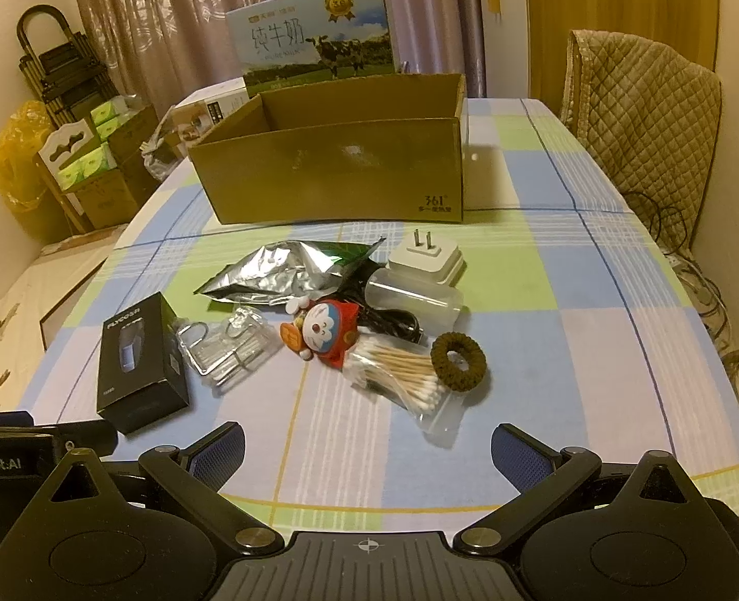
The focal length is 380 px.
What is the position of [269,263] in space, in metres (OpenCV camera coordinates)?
(-0.098, -0.038, 0.370)

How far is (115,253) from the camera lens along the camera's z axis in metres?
0.541

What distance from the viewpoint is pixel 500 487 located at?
22.4 cm

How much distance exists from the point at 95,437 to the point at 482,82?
67.66 inches

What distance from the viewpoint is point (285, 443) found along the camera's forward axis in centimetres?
27.2

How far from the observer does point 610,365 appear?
27.2cm

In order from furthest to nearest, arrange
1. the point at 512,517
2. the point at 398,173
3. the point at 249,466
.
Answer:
the point at 398,173 → the point at 249,466 → the point at 512,517

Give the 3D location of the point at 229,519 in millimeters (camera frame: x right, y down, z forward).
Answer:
(-26, 39, 59)

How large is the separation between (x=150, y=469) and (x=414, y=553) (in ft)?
0.201

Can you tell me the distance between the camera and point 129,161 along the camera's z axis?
114.6 centimetres

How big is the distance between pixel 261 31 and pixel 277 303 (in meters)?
0.510

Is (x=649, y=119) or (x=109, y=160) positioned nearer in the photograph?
(x=649, y=119)

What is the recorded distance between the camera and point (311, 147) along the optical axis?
39.9 centimetres

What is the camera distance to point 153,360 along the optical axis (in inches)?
11.52

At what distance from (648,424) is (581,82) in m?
0.718

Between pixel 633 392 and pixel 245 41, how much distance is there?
0.744 m

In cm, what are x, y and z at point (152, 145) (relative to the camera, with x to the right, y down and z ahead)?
(-76.7, -57.1, 114.7)

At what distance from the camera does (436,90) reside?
1.654 ft

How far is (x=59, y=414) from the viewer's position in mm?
318

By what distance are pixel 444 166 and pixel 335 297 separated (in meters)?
0.181

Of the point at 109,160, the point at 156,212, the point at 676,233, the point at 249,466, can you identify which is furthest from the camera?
the point at 109,160

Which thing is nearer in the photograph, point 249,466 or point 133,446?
point 249,466
